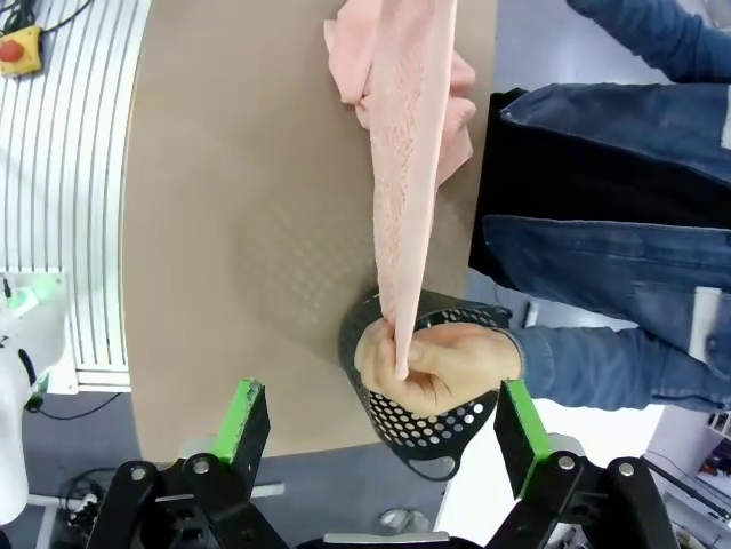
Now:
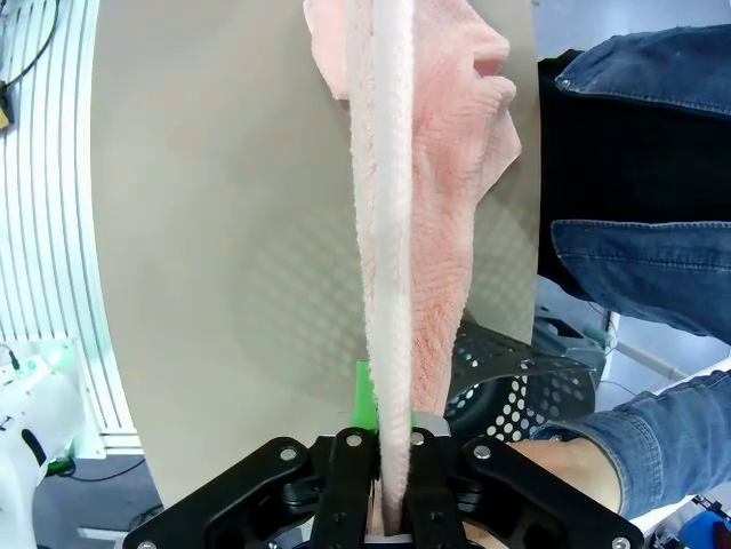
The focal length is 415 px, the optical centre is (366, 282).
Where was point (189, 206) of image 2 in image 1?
[211, 165]
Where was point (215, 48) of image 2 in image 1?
[251, 44]
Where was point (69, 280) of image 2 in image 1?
[72, 220]
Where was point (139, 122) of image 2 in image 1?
[181, 91]
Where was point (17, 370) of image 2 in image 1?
[9, 297]
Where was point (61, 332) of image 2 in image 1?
[55, 266]
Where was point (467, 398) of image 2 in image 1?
hidden
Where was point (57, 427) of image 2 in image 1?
[44, 354]
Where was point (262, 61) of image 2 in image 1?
[286, 62]
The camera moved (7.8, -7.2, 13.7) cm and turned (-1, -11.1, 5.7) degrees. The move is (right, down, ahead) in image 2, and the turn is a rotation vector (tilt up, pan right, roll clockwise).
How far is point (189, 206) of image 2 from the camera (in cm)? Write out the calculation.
In image 1: (211, 165)
Lens distortion: too large to triangulate
Estimated depth ≈ 44.9 cm
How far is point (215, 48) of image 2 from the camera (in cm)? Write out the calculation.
In image 1: (251, 44)
Lens distortion: too large to triangulate
Estimated depth ≈ 41.2 cm
